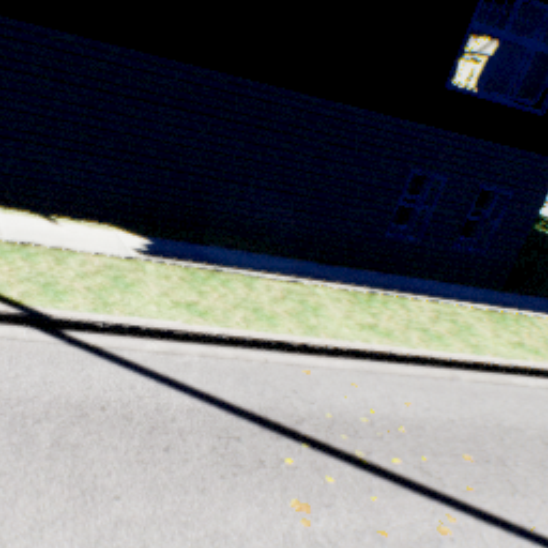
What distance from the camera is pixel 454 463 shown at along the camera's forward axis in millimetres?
6765

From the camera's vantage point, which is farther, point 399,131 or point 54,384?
point 399,131

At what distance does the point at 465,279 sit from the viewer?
18.2 m

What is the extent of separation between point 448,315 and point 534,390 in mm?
2019

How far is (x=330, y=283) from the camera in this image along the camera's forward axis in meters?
10.9

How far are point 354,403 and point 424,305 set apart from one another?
174 inches

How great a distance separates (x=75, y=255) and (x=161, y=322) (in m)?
1.86

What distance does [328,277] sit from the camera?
36.9 feet

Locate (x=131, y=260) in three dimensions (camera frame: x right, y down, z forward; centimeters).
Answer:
(-193, -17, 899)

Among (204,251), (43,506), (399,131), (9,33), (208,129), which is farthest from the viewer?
(399,131)

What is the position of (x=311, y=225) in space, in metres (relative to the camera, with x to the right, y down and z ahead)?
(0.69, -1.00, 15.55)

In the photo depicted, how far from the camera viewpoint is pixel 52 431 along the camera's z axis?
4960 mm

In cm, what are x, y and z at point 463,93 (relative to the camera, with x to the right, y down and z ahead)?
(383, -378, 1592)

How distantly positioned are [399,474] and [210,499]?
2018 millimetres

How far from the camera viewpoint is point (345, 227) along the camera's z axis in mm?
15977

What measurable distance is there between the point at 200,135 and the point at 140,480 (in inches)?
383

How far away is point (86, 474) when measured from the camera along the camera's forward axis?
4.62 m

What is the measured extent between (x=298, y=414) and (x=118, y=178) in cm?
791

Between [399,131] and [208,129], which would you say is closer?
[208,129]

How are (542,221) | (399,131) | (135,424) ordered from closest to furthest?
(135,424)
(399,131)
(542,221)

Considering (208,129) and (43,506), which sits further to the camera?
(208,129)

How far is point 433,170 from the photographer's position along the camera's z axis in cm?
1641

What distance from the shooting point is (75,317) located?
6.74 m
